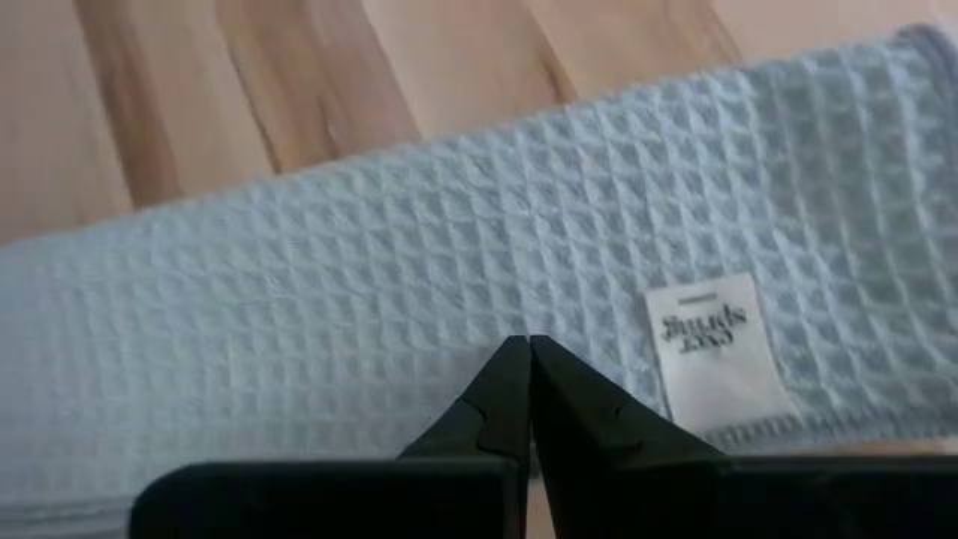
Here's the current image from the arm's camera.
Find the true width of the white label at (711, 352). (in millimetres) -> 26 millimetres
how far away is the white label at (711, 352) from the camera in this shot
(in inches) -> 4.5 inches
